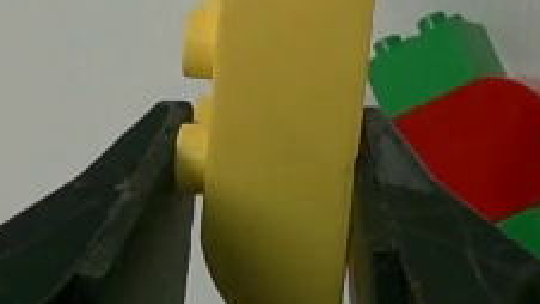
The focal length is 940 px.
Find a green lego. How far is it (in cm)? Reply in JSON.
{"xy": [431, 63], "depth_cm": 27.4}
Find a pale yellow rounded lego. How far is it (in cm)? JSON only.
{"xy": [283, 44], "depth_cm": 12.2}
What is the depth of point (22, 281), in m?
0.080
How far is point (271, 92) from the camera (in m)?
0.123
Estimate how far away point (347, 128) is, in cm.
12.3
